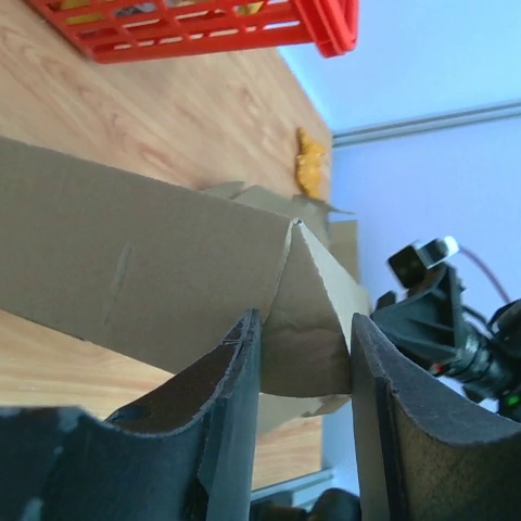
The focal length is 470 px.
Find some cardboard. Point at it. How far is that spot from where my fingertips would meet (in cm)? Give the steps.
Where the fingertips would meet: at (307, 319), depth: about 14.9 cm
Cardboard: at (126, 259), depth: about 16.0 cm
Forward = object depth - fingertip depth = 16.0 - 14.9 = 1.1 cm
Right of the fingertips: about -6.2 cm
Down from the fingertips: about -1.9 cm
Distance = sqrt(forward^2 + right^2 + down^2) = sqrt(1.1^2 + (-6.2)^2 + (-1.9)^2) = 6.6 cm
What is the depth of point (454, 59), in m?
0.86
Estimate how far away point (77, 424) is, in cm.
3.3
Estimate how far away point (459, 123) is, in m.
1.02
